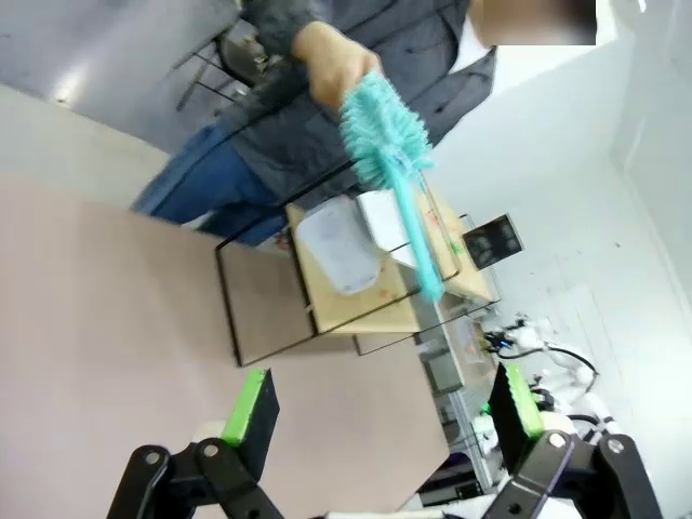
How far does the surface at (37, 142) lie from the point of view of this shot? Estimated at 119.5 cm.
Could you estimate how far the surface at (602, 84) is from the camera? It's roughly 214.1 cm from the lens.
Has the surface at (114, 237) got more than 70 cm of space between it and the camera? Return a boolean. false
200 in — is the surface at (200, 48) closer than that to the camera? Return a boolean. true
